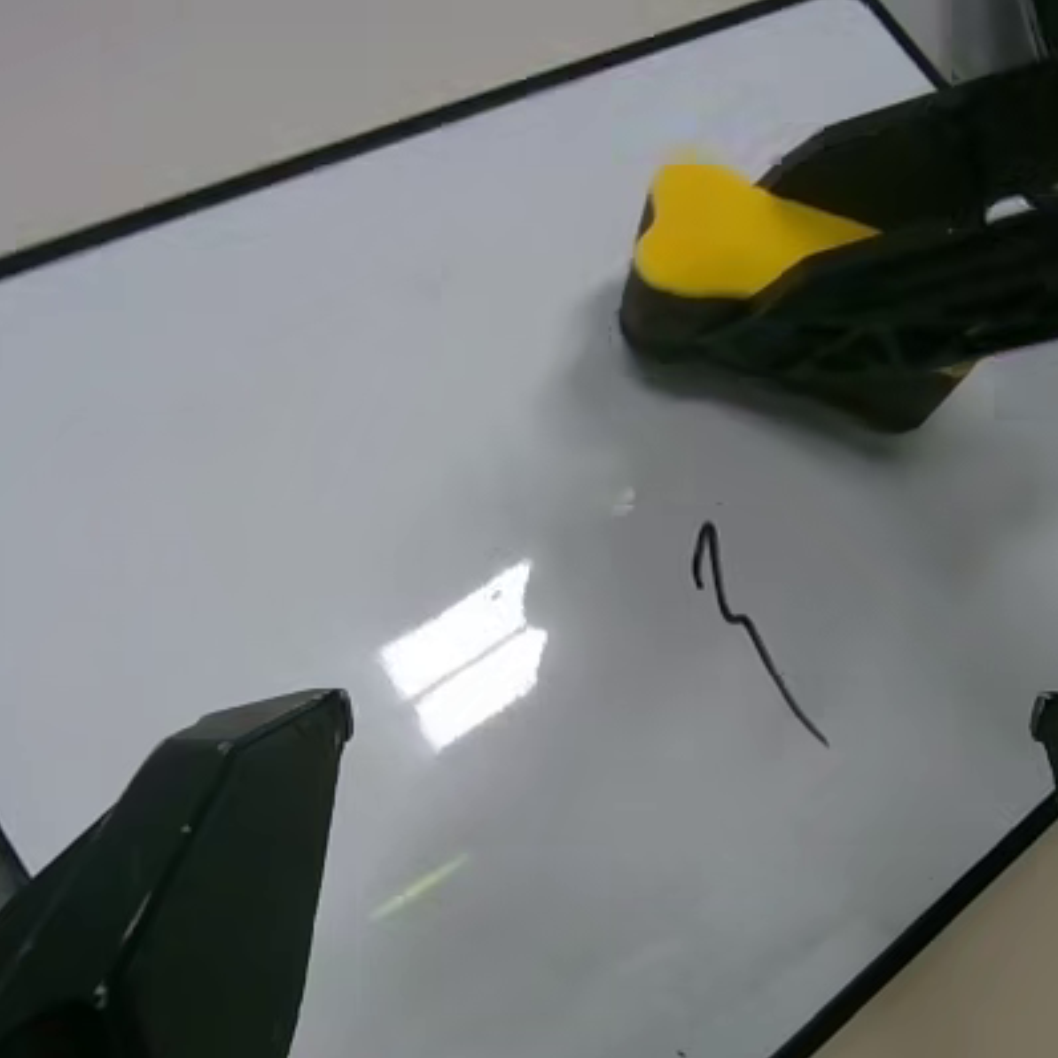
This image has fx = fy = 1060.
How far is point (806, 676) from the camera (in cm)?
21.6
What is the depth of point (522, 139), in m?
0.236
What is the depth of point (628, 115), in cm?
24.6
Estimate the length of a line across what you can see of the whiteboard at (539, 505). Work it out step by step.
Physical size ≈ 20.1 cm
Edges: (323, 165), (843, 984)
Apparent size = √((843 - 323)² + (984 - 165)²) = 970 px
